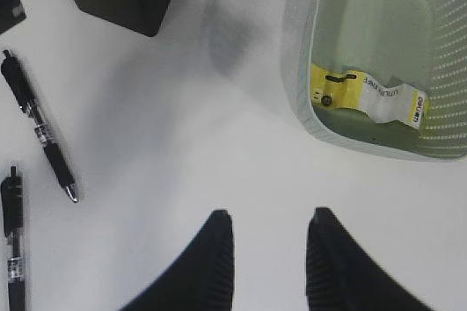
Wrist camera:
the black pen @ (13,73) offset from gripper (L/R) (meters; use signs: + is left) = 0.21
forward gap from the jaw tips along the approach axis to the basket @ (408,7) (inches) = 14
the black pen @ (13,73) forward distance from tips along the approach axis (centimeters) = 27
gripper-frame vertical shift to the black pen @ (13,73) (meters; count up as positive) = -0.04
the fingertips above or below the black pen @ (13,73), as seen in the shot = below
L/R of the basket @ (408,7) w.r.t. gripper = right
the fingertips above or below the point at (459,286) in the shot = above
